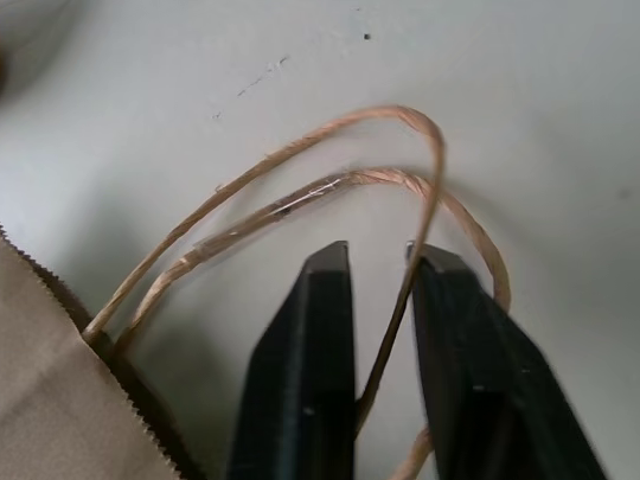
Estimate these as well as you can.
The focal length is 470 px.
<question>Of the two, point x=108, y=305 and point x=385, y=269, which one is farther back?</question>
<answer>The more distant is point x=108, y=305.</answer>
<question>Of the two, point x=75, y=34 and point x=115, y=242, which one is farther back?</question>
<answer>The more distant is point x=75, y=34.</answer>
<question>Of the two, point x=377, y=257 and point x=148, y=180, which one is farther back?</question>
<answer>The more distant is point x=148, y=180.</answer>
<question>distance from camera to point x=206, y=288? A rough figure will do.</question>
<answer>Maybe 5 inches.</answer>
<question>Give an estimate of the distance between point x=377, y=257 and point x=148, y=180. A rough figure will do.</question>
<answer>~3 inches</answer>
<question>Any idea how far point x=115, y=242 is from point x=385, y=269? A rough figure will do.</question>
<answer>That's roughly 3 inches.</answer>
